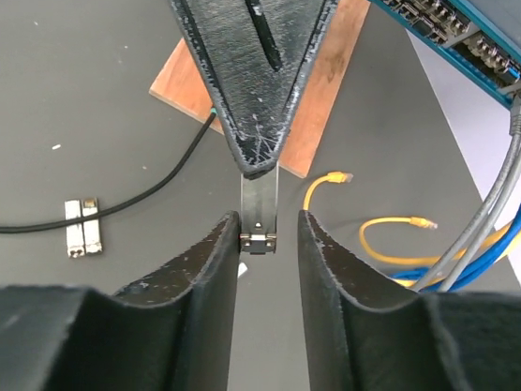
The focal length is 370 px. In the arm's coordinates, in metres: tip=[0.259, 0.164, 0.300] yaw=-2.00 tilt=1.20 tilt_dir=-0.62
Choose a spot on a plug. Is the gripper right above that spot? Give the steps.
Plug: pixel (258, 208)
Spot straight below the gripper: (268, 218)
Offset right in the image: about -0.010 m
Offset up in the image: about 0.001 m
Image right, in the arm's axes = (cos(yaw), sin(yaw)) = (cos(-2.00), sin(-2.00)) = (-0.416, -0.909)
Image up, in the arm's axes = (-sin(yaw), cos(yaw)) = (0.909, -0.416)
Move = offset right * image right + offset up * image up = -0.010 * (-0.416, -0.909) + 0.001 * (0.909, -0.416) = (0.005, 0.009) m
New position = tip + move = (0.259, 0.164) + (0.005, 0.009) = (0.264, 0.173) m
Distance to move = sqrt(0.005^2 + 0.009^2) = 0.010 m
Lined up (within 0.02 m)? 0.010 < 0.02, so yes
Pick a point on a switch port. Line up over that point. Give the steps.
Switch port: pixel (444, 18)
Spot straight below the gripper: (268, 218)
Offset right in the image: about 0.118 m
Offset up in the image: about 0.134 m
Image right, in the arm's axes = (cos(yaw), sin(yaw)) = (cos(-2.00), sin(-2.00)) = (-0.416, -0.909)
Image up, in the arm's axes = (-sin(yaw), cos(yaw)) = (0.909, -0.416)
Move = offset right * image right + offset up * image up = 0.118 * (-0.416, -0.909) + 0.134 * (0.909, -0.416) = (0.073, -0.163) m
New position = tip + move = (0.259, 0.164) + (0.073, -0.163) = (0.332, 0.001) m
Distance to move = sqrt(0.073^2 + (-0.163)^2) = 0.179 m
Lined up before moving (within 0.02 m)? 0.179 >= 0.02, so no
